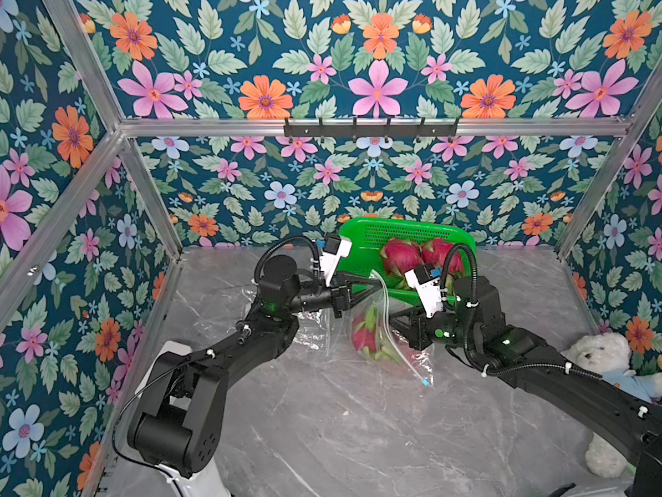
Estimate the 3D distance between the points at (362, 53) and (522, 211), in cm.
62.8
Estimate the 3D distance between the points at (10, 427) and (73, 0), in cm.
78.1
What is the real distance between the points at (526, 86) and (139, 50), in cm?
81.7
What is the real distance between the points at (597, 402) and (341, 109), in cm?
77.2
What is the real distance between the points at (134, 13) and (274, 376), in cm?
79.4
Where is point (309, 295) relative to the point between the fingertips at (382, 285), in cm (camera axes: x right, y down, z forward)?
-13.6, 1.9, -3.6
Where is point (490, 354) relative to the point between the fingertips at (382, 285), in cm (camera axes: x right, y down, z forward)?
14.8, 10.4, -16.1
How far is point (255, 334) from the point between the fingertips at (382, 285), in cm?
26.0
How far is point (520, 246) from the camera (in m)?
1.263
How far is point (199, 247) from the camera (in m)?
1.247
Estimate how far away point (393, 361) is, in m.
0.773
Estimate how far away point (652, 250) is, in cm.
91.2
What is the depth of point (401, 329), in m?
0.759
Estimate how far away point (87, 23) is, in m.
0.794
